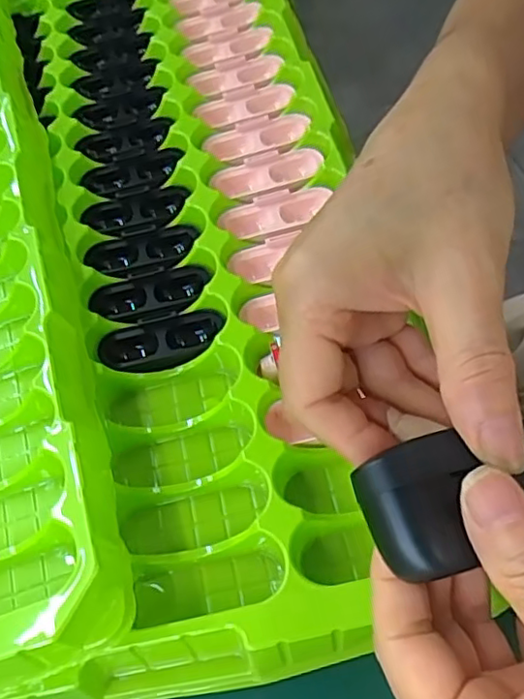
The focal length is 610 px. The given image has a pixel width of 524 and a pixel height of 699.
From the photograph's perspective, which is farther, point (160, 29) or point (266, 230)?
point (160, 29)

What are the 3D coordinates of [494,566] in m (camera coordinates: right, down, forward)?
(0.060, 0.056, 0.158)

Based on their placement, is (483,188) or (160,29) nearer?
(483,188)

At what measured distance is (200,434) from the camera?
0.946 ft

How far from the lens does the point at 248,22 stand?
17.40 inches

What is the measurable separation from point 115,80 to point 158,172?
0.10 m

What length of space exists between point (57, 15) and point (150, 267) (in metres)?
0.25

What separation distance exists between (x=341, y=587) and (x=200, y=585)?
64 millimetres

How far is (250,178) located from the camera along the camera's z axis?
14.36 inches

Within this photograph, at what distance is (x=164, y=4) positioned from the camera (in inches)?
17.83

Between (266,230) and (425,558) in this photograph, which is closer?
(425,558)

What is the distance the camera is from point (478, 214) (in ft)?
0.59

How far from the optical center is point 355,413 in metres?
0.20

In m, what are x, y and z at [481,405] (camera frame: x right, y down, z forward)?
(0.060, 0.016, 0.173)

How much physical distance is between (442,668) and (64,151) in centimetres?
34.2

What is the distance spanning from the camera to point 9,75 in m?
0.40

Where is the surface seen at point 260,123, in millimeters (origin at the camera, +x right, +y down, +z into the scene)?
(-2, -134, 383)

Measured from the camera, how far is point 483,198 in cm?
18.1

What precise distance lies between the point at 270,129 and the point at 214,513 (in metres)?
0.24

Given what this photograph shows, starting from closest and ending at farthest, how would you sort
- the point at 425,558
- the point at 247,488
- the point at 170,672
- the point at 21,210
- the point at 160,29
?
the point at 425,558
the point at 170,672
the point at 247,488
the point at 21,210
the point at 160,29

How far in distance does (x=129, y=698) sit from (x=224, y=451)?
11.2 centimetres

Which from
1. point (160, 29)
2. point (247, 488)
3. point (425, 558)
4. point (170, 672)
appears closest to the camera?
point (425, 558)

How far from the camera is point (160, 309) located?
0.32m
